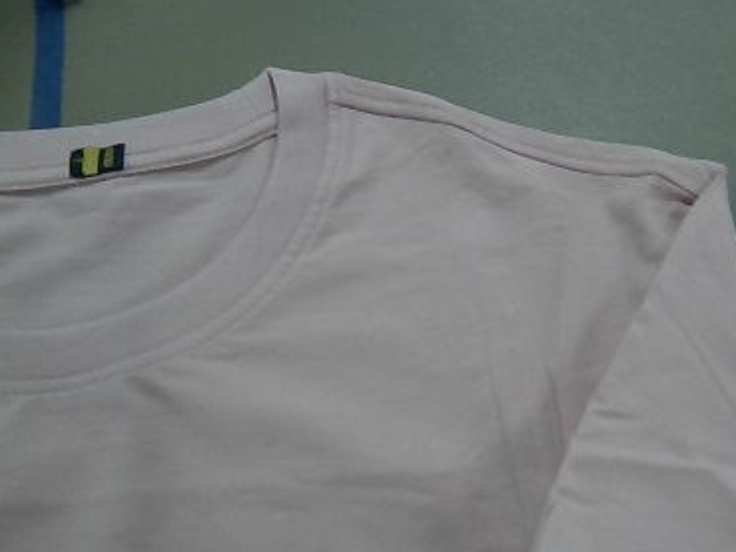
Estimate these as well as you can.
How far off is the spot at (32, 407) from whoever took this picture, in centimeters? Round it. I'd estimate 26 centimeters.
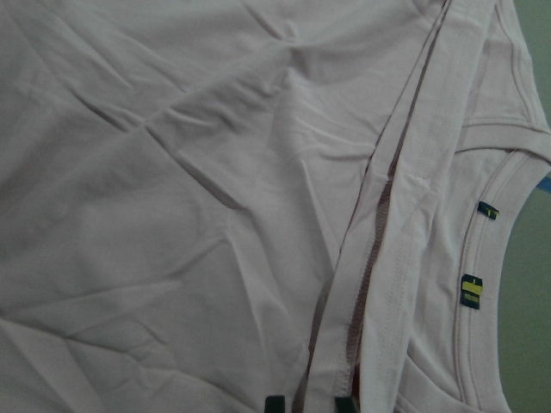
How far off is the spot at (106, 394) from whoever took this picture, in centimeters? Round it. I'd estimate 18 centimeters.
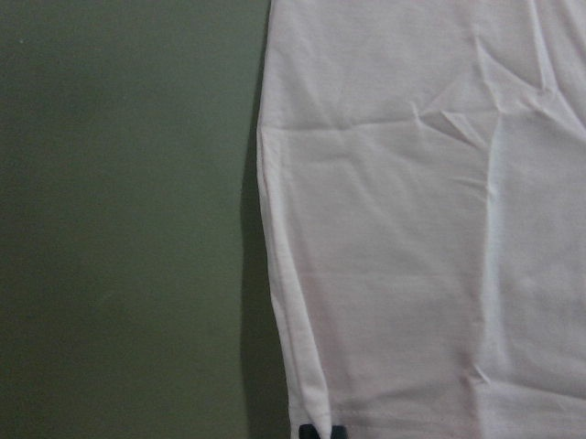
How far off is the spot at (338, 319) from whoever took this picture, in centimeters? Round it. I'd estimate 18 centimeters.
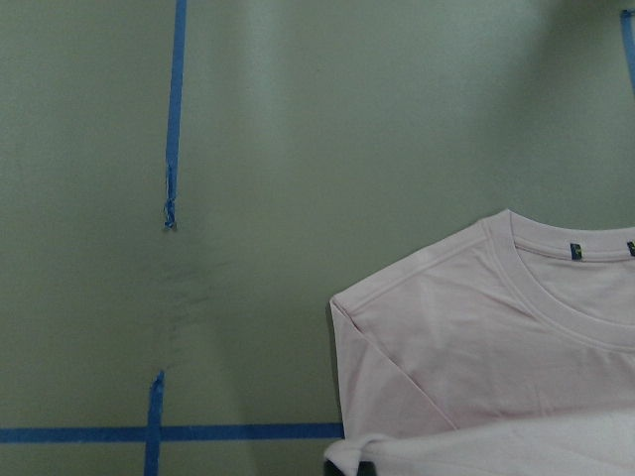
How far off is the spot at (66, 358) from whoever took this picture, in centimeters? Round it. I'd estimate 34 centimeters.
